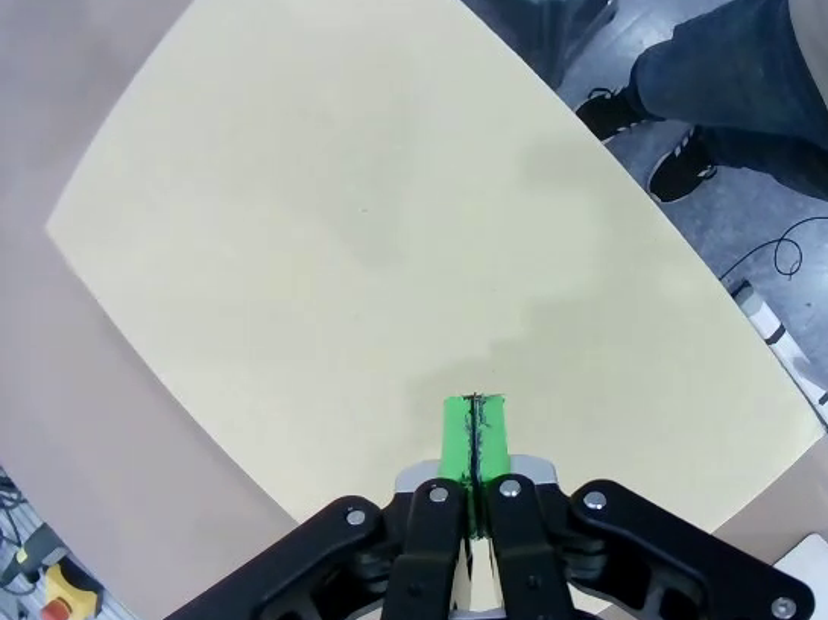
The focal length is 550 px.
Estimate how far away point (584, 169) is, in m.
0.198
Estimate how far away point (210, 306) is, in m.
0.217
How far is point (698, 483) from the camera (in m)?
0.216
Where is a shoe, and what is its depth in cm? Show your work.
Position in the image: (679, 172)
Edges: (665, 155), (697, 188)
Size in pixels = √((697 − 665)² + (188 − 155)²) = 46 px
Actual size ≈ 9.7 cm
Depth = focal length × actual size ÷ size in pixels = 550 × 9.7 ÷ 46 = 116.0 cm
